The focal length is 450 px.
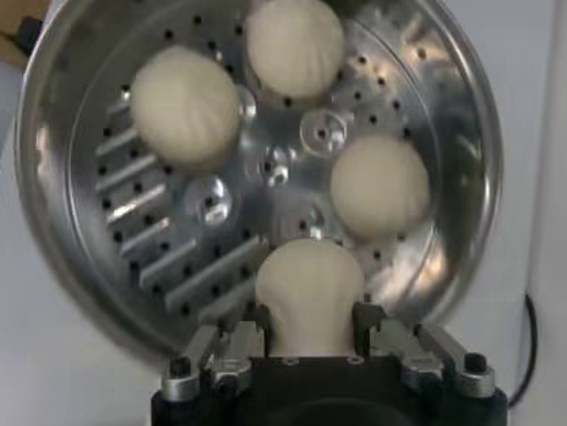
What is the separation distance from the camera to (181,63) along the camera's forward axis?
293 mm

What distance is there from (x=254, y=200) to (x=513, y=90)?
15.55 inches

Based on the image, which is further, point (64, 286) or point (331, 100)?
point (331, 100)

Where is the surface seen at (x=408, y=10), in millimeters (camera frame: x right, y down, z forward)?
(88, -142, 311)

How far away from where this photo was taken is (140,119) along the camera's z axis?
298 millimetres

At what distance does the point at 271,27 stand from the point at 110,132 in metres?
0.137

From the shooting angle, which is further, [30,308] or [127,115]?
[30,308]

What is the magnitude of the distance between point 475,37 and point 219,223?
42.1 centimetres

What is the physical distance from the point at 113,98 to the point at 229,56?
0.092 m

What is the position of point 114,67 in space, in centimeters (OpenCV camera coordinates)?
(-12.4, -10.7, 33.1)

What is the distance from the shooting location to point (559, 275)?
51.7 centimetres

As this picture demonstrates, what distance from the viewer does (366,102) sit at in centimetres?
34.5

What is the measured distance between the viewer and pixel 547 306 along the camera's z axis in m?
0.509

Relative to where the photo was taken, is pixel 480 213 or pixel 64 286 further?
pixel 480 213

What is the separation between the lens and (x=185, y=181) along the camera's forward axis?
32.6cm

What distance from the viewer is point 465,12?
0.547 m

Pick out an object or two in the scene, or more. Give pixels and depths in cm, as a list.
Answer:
- steamer (71,55): 28.6 cm

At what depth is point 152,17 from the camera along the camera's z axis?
1.086 feet
